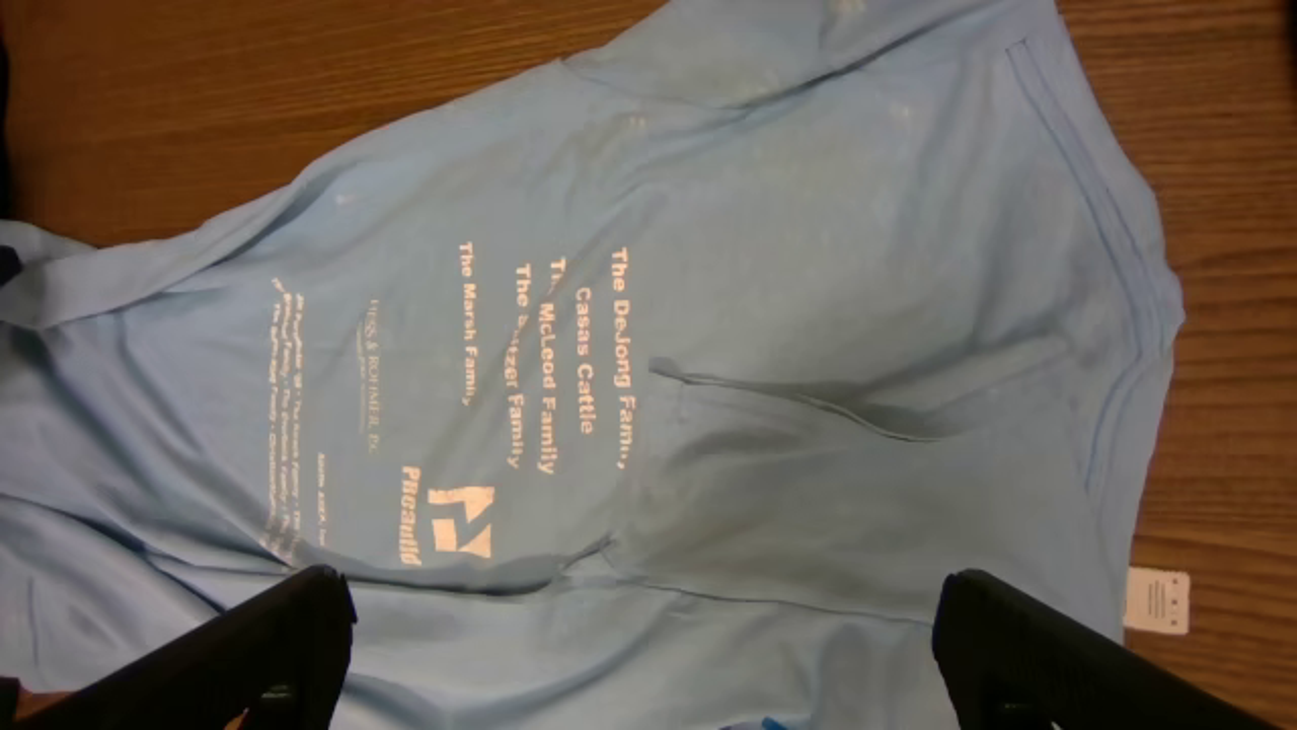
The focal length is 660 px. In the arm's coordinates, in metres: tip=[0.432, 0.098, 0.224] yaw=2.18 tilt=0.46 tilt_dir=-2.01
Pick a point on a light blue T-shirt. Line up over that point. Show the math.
Light blue T-shirt: pixel (669, 355)
Spot straight below the gripper: (758, 418)
Gap right in the picture ≈ -0.045 m
Gap up in the picture ≈ 0.029 m
Picture right, in the arm's axes = (cos(yaw), sin(yaw)) = (cos(2.18), sin(2.18)) = (-0.572, 0.820)
Picture up, in the arm's axes = (-sin(yaw), cos(yaw)) = (-0.820, -0.572)
Move = gap right * picture right + gap up * picture up = -0.045 * (-0.572, 0.820) + 0.029 * (-0.820, -0.572) = (0.002, -0.053) m
New position = tip + move = (0.432, 0.098) + (0.002, -0.053) = (0.434, 0.045) m
Distance to move = sqrt(0.002^2 + (-0.053)^2) = 0.053 m
Already lined up (within 0.02 m)? 0.053 >= 0.02, so no
